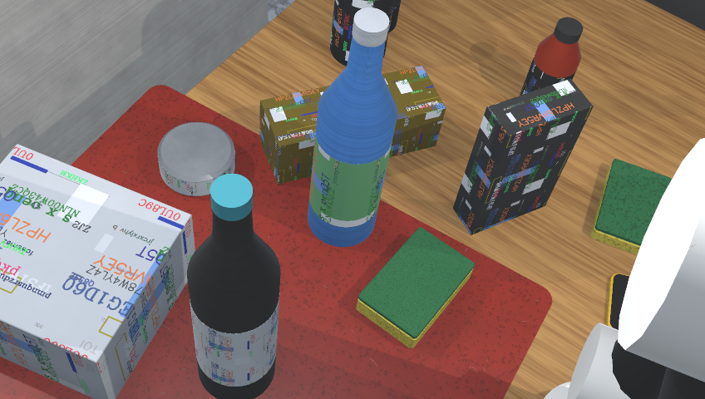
1. Depth to the can at (194, 157), please. A rough figure will do.
97 cm
2. Give me the depth of the bottle at (353, 139). A rough figure will do.
81 cm
3. Estimate depth: the sponge at (415, 287). A rough figure will do.
91 cm
